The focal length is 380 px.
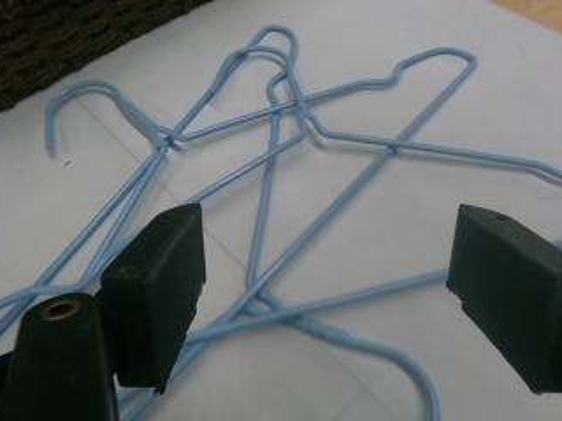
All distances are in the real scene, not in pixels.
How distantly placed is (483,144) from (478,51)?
91 millimetres

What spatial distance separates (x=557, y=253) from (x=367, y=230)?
0.437ft

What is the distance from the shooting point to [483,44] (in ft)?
0.921

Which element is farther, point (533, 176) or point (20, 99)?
point (20, 99)

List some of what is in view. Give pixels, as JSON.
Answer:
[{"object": "hangers", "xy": [299, 113]}]

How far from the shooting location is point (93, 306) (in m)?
0.068

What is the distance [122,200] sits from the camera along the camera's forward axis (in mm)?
225

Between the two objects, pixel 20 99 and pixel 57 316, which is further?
pixel 20 99

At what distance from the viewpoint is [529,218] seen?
0.205 m

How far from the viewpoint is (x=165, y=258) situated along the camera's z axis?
76 millimetres

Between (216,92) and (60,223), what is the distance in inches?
5.11

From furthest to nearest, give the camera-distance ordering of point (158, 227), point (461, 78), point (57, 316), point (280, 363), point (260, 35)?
point (260, 35) > point (461, 78) > point (280, 363) > point (158, 227) > point (57, 316)

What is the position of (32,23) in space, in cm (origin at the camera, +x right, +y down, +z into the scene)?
(-15.8, -11.9, 24.6)

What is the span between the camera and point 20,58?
253mm

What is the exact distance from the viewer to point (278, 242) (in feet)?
0.675

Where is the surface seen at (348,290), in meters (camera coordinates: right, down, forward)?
(0.034, 0.040, 0.190)

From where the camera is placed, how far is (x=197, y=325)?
7.32 inches
